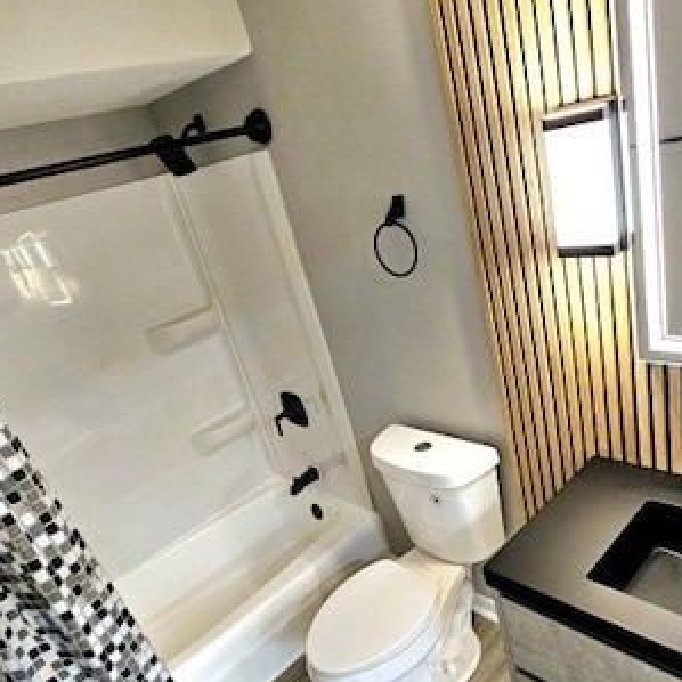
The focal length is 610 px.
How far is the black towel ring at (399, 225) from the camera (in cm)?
181.7
